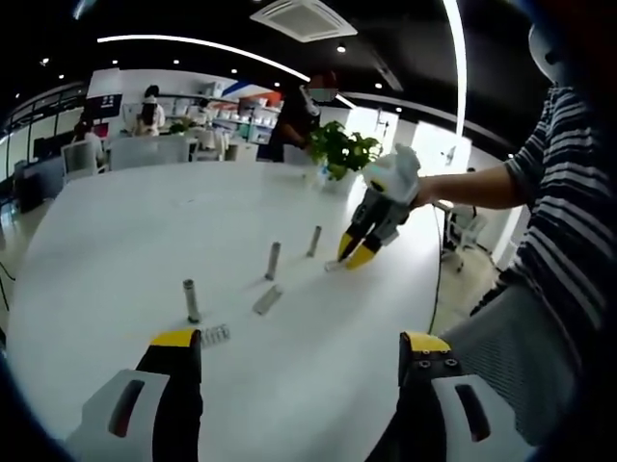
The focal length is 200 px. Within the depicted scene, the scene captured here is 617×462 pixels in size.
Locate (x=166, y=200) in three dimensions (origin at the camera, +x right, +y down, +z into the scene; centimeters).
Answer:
(-37.3, -10.4, 45.1)

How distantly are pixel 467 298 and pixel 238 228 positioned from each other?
2.717 metres

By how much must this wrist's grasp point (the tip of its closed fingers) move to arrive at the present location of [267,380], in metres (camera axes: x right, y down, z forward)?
(-0.039, 0.075, 0.041)

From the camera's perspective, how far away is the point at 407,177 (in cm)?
23.3

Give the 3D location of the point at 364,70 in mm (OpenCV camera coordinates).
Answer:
(1362, -3851, 3325)

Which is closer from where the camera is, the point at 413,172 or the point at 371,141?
the point at 413,172

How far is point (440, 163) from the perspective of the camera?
3.954m

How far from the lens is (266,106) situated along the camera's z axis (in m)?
4.577

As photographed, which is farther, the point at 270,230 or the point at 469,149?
the point at 469,149

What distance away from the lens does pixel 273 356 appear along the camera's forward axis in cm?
18.3

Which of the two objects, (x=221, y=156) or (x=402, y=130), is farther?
(x=402, y=130)

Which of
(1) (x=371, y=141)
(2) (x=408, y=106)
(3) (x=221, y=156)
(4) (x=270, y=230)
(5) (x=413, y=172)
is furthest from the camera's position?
(2) (x=408, y=106)

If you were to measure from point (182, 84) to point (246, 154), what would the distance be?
310.7cm

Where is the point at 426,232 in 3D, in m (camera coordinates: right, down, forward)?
(0.502, -0.029, 0.739)

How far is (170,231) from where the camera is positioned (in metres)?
0.333

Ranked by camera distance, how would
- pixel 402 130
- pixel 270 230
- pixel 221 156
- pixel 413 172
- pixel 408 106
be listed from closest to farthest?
pixel 413 172, pixel 270 230, pixel 221 156, pixel 408 106, pixel 402 130

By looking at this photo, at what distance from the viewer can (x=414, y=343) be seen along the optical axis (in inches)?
3.29

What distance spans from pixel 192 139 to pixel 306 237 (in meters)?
2.811

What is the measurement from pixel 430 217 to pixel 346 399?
1194mm

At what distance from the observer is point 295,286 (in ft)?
0.958

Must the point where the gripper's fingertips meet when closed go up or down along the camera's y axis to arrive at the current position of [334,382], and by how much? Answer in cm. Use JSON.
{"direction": "down", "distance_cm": 8.6}

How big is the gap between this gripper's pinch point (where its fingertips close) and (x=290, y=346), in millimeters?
104

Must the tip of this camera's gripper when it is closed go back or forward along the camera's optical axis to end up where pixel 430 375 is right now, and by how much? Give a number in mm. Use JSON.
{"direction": "back", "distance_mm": 58}

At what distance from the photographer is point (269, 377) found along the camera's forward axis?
160 millimetres

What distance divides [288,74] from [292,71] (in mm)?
568

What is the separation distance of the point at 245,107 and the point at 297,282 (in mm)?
4035

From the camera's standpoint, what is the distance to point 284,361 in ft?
0.595
